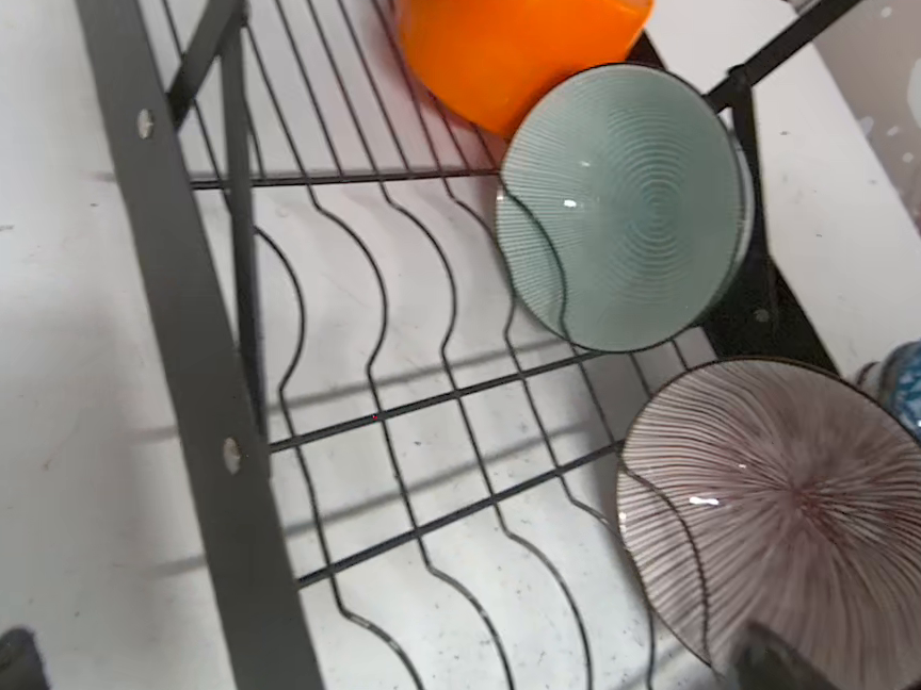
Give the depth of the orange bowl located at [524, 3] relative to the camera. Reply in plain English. The camera is 12.1 inches from the orange bowl located at [524, 3].
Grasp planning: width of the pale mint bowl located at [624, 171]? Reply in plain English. About 4.3 inches.
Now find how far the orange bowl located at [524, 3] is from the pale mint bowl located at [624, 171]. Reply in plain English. Around 3.2 inches, point to point.
